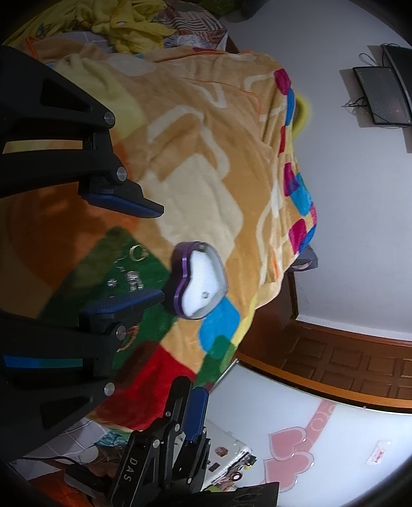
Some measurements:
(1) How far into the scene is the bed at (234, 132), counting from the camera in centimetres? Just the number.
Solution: 29.8
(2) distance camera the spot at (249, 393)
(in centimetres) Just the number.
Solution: 96.9
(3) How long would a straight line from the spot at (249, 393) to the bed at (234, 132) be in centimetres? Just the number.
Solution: 129.9
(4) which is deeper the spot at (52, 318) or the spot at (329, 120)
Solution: spot at (329, 120)
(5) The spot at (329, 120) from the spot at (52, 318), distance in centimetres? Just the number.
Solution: 150.6
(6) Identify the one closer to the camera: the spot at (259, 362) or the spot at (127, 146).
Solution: spot at (127, 146)
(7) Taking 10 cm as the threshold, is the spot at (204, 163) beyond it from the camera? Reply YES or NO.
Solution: YES
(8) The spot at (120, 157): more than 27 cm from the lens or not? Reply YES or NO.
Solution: NO
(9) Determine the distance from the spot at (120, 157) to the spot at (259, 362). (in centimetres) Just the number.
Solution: 132.7
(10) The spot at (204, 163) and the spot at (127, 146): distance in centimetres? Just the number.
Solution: 14.0
